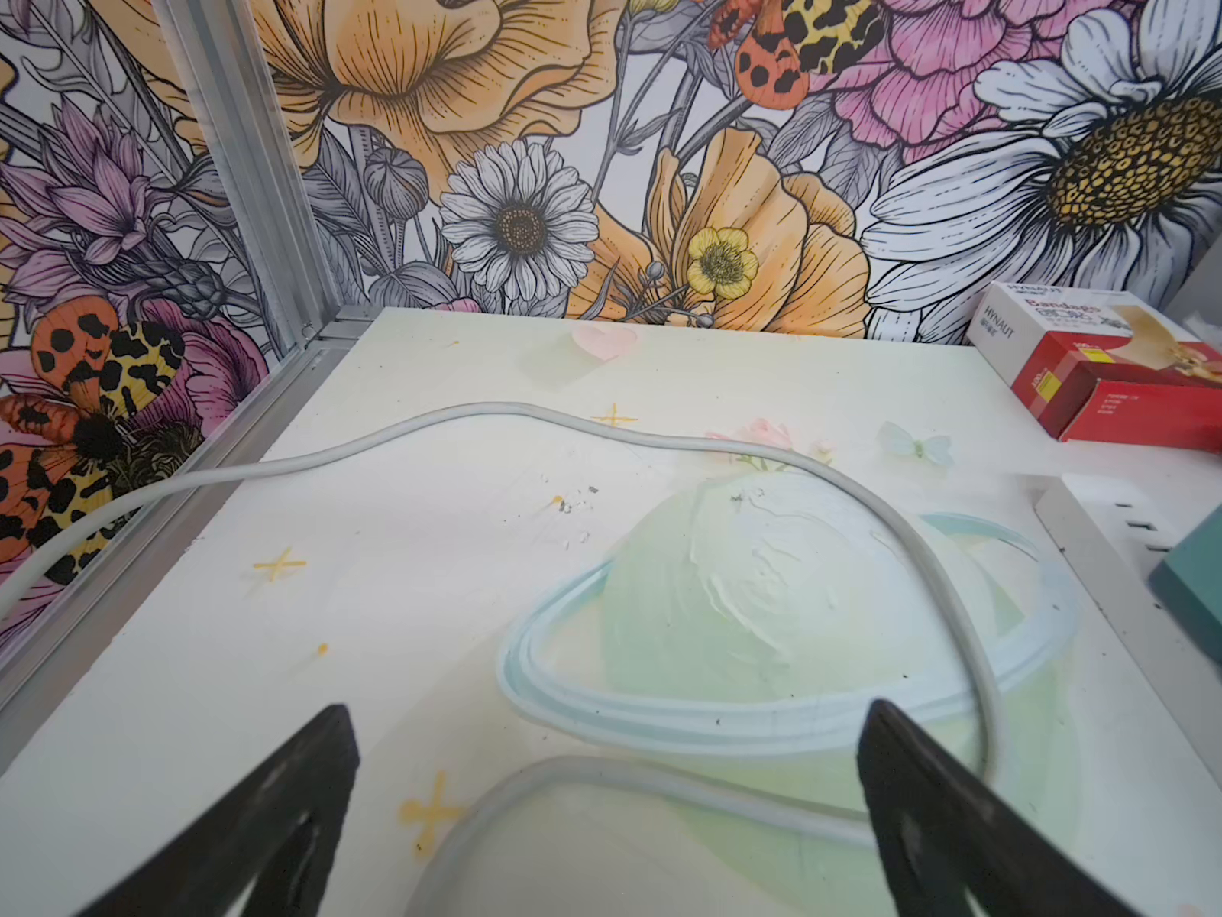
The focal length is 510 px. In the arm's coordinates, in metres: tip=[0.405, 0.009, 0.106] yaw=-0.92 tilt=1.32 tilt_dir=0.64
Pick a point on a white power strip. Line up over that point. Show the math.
White power strip: pixel (1105, 523)
Going straight down, the gripper lands at: (601, 877)
Offset right in the image ≈ 0.245 m
Offset up in the image ≈ 0.127 m
Image right, in the arm's axes = (cos(yaw), sin(yaw)) = (cos(-0.92), sin(-0.92)) = (0.606, -0.796)
Image up, in the arm's axes = (-sin(yaw), cos(yaw)) = (0.796, 0.606)
Move = offset right × image right + offset up × image up = 0.245 × (0.606, -0.796) + 0.127 × (0.796, 0.606) = (0.250, -0.118) m
Goal = tip + move = (0.405, 0.009) + (0.250, -0.118) = (0.655, -0.109) m
Distance to move = √(0.250² + (-0.118)²) = 0.276 m
Lined up before moving (within 0.02 m)? 0.276 ≥ 0.02, so no
